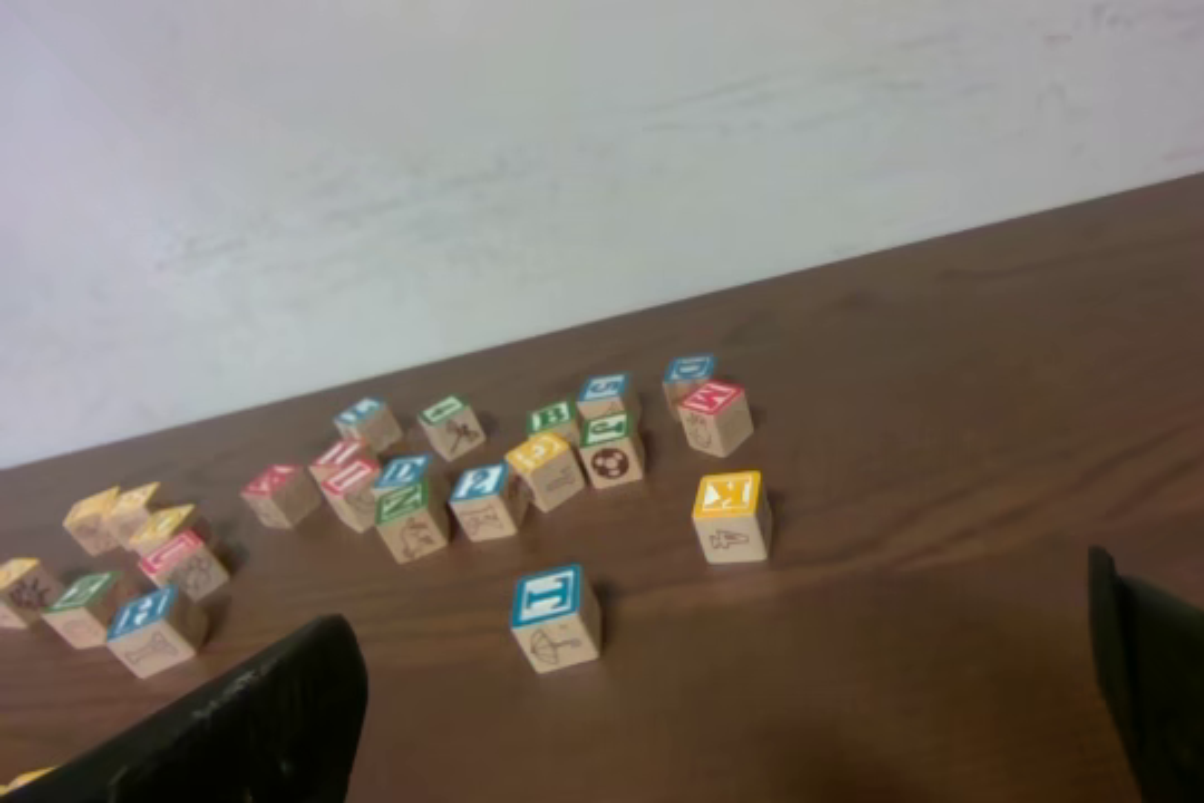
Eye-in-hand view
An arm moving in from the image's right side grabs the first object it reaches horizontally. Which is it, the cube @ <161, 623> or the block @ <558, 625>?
The block

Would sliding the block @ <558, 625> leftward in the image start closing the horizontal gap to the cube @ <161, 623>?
Yes

